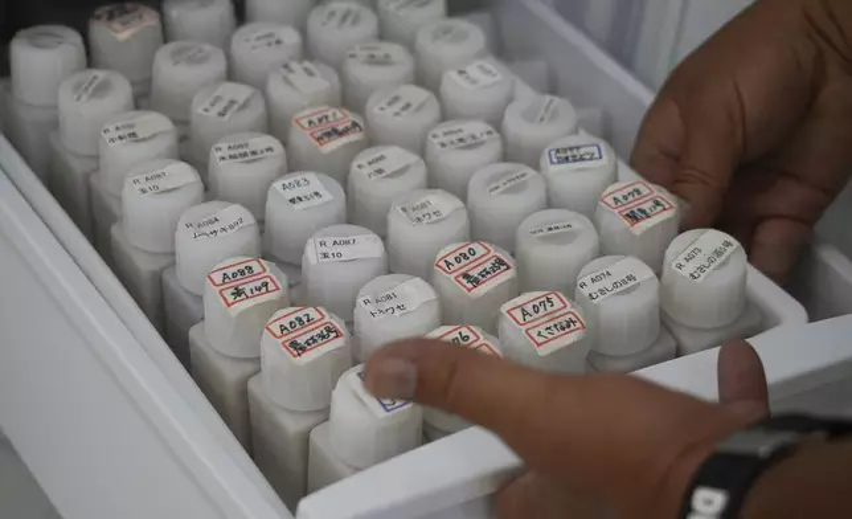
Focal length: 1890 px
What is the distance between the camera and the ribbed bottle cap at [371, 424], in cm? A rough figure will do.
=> Approx. 62 centimetres
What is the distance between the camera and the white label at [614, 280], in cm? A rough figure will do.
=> Approx. 68 centimetres
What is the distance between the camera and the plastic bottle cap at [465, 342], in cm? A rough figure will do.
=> Approx. 64 centimetres
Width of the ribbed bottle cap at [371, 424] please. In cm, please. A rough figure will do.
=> Approx. 3 centimetres
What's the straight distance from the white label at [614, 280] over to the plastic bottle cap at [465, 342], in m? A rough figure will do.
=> Approx. 0.07 metres
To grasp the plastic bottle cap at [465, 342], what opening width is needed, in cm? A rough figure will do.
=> Approx. 3 centimetres
